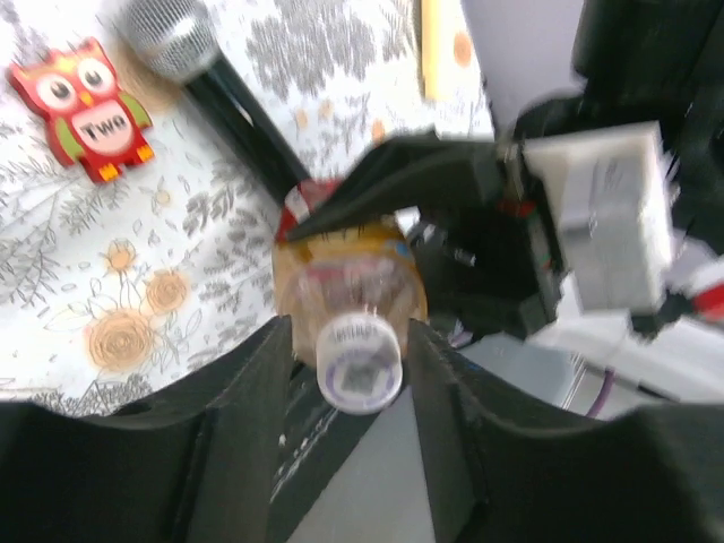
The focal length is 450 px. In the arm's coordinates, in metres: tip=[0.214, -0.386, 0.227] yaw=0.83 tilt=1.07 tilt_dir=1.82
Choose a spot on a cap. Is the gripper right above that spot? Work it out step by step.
Cap: pixel (358, 344)
Going straight down, the gripper lands at: (346, 328)
Gap right in the picture: about 0.001 m
Gap up in the picture: about -0.004 m
Picture right, in the arm's axes = (cos(yaw), sin(yaw)) = (cos(0.83), sin(0.83)) = (0.675, 0.738)
Picture up, in the arm's axes = (-sin(yaw), cos(yaw)) = (-0.738, 0.675)
Move = gap right * picture right + gap up * picture up = 0.001 * (0.675, 0.738) + (-0.004) * (-0.738, 0.675) = (0.004, -0.002) m
Target = tip + move = (0.214, -0.386) + (0.004, -0.002) = (0.218, -0.388) m
Distance to move = sqrt(0.004^2 + (-0.002)^2) = 0.004 m
Lined up (within 0.02 m)? 0.004 < 0.02, so yes
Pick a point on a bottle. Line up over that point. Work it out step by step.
Bottle: pixel (347, 285)
Going straight down, the gripper lands at: (346, 328)
Gap right in the picture: about 0.022 m
Gap up in the picture: about 0.012 m
Picture right, in the arm's axes = (cos(yaw), sin(yaw)) = (cos(0.83), sin(0.83)) = (0.675, 0.738)
Picture up, in the arm's axes = (-sin(yaw), cos(yaw)) = (-0.738, 0.675)
Move = gap right * picture right + gap up * picture up = 0.022 * (0.675, 0.738) + 0.012 * (-0.738, 0.675) = (0.006, 0.024) m
Target = tip + move = (0.214, -0.386) + (0.006, 0.024) = (0.220, -0.362) m
Distance to move = sqrt(0.006^2 + 0.024^2) = 0.025 m
Lined up before the move (within 0.02 m)? 0.025 >= 0.02, so no
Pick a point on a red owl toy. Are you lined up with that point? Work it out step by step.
Red owl toy: pixel (96, 121)
Going straight down, the gripper lands at: (346, 328)
Gap right in the picture: about -0.027 m
Gap up in the picture: about 0.100 m
Picture right, in the arm's axes = (cos(yaw), sin(yaw)) = (cos(0.83), sin(0.83)) = (0.675, 0.738)
Picture up, in the arm's axes = (-sin(yaw), cos(yaw)) = (-0.738, 0.675)
Move = gap right * picture right + gap up * picture up = -0.027 * (0.675, 0.738) + 0.100 * (-0.738, 0.675) = (-0.092, 0.048) m
Target = tip + move = (0.214, -0.386) + (-0.092, 0.048) = (0.122, -0.338) m
Distance to move = sqrt((-0.092)^2 + 0.048^2) = 0.104 m
Lined up (within 0.02 m)? 0.104 >= 0.02, so no
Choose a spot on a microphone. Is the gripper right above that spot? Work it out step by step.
Microphone: pixel (170, 34)
Going straight down, the gripper lands at: (346, 328)
Gap right in the picture: about 0.002 m
Gap up in the picture: about 0.147 m
Picture right, in the arm's axes = (cos(yaw), sin(yaw)) = (cos(0.83), sin(0.83)) = (0.675, 0.738)
Picture up, in the arm's axes = (-sin(yaw), cos(yaw)) = (-0.738, 0.675)
Move = gap right * picture right + gap up * picture up = 0.002 * (0.675, 0.738) + 0.147 * (-0.738, 0.675) = (-0.107, 0.101) m
Target = tip + move = (0.214, -0.386) + (-0.107, 0.101) = (0.107, -0.285) m
Distance to move = sqrt((-0.107)^2 + 0.101^2) = 0.147 m
Lined up (within 0.02 m)? 0.147 >= 0.02, so no
